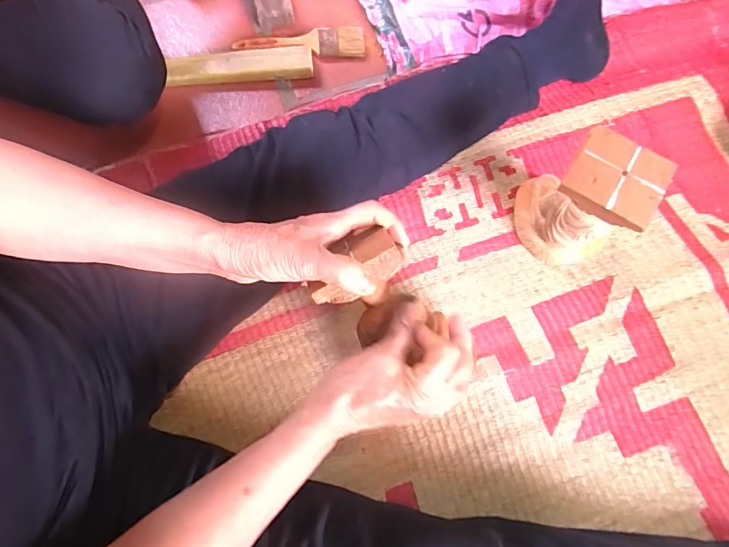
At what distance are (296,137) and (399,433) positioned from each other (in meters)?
0.33

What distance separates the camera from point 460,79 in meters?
0.52

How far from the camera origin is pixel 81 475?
30.5 centimetres

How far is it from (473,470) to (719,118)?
549 mm

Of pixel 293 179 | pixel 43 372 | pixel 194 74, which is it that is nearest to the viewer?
pixel 43 372

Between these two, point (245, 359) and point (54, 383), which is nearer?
point (54, 383)

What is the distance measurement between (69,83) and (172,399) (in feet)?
1.15

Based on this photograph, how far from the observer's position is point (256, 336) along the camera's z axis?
1.660 feet

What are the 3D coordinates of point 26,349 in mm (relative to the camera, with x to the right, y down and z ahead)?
(-224, 50, 291)

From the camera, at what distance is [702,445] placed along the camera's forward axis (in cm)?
46.8

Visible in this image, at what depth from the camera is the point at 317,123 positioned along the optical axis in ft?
1.51

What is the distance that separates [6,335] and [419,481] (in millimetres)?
381

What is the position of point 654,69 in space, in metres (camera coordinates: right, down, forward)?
(0.393, -0.277, 0.596)

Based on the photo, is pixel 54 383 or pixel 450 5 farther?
pixel 450 5

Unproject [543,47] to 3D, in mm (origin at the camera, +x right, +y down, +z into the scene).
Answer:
(220, -279, 541)

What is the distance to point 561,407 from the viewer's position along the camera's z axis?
18.99 inches

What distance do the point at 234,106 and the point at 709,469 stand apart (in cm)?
69.8

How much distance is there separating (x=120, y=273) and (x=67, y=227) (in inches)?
3.76

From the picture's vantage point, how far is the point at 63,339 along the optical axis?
0.32m

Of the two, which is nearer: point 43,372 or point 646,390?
point 43,372

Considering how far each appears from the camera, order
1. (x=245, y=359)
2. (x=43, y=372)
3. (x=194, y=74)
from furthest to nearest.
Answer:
1. (x=194, y=74)
2. (x=245, y=359)
3. (x=43, y=372)

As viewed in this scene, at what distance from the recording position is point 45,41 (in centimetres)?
45.4

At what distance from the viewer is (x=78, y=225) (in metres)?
0.31
